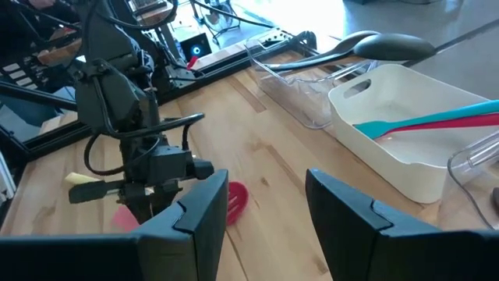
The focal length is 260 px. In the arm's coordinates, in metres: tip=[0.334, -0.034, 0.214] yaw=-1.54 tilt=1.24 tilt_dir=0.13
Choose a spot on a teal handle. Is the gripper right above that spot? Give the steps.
Teal handle: at (486, 106)
Going straight down, the gripper lands: below the picture
Offset right in the picture: about 0.239 m
Offset up in the picture: about 0.183 m
Picture right, in the arm's axes = (cos(yaw), sin(yaw)) = (cos(-1.54), sin(-1.54)) = (0.031, -1.000)
Picture up, in the arm's axes = (-sin(yaw), cos(yaw)) = (1.000, 0.031)
Move = offset right * picture right + offset up * picture up = 0.239 * (0.031, -1.000) + 0.183 * (1.000, 0.031) = (0.190, -0.233) m
Target = tip + move = (0.334, -0.034) + (0.190, -0.233) = (0.524, -0.267) m
Length of the move = sqrt(0.190^2 + (-0.233)^2) = 0.301 m
Lined up (within 0.02 m)? 0.301 >= 0.02, so no
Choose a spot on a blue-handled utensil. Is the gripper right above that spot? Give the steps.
Blue-handled utensil: at (373, 129)
Going straight down, the gripper lands: below the picture
Offset right in the picture: about 0.130 m
Offset up in the picture: about 0.234 m
Picture right, in the arm's axes = (cos(yaw), sin(yaw)) = (cos(-1.54), sin(-1.54)) = (0.031, -1.000)
Picture up, in the arm's axes = (-sin(yaw), cos(yaw)) = (1.000, 0.031)
Move = offset right * picture right + offset up * picture up = 0.130 * (0.031, -1.000) + 0.234 * (1.000, 0.031) = (0.238, -0.123) m
Target = tip + move = (0.334, -0.034) + (0.238, -0.123) = (0.572, -0.157) m
Length of the move = sqrt(0.238^2 + (-0.123)^2) = 0.268 m
Lined up (within 0.02 m)? 0.268 >= 0.02, so no
